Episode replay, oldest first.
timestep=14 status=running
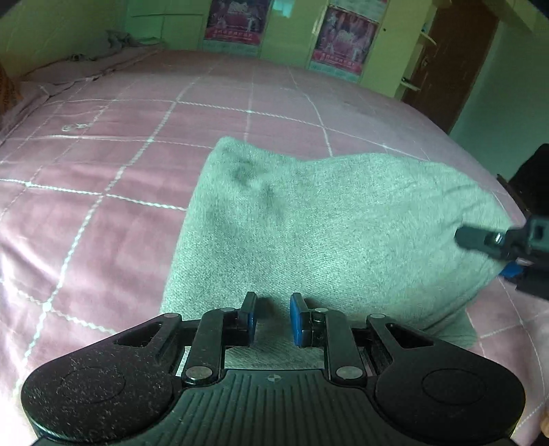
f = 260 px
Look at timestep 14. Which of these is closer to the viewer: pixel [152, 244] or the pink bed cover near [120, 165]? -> pixel [152, 244]
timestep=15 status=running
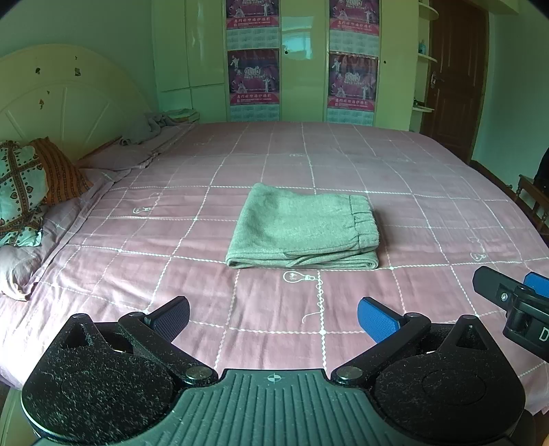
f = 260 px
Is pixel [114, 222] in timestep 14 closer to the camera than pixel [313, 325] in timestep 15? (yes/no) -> yes
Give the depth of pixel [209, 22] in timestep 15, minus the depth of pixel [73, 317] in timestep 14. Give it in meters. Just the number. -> 1.214
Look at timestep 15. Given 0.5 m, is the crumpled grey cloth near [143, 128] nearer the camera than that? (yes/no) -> no
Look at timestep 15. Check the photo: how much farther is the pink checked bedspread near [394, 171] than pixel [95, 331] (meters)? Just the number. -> 0.746
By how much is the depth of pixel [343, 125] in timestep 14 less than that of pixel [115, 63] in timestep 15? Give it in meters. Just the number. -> 0.571
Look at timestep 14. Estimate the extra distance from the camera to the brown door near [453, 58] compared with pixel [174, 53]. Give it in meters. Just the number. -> 0.665
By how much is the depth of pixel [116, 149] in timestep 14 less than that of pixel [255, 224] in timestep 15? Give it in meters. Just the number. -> 0.269
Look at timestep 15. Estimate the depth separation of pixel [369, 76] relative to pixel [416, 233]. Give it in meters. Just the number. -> 0.964
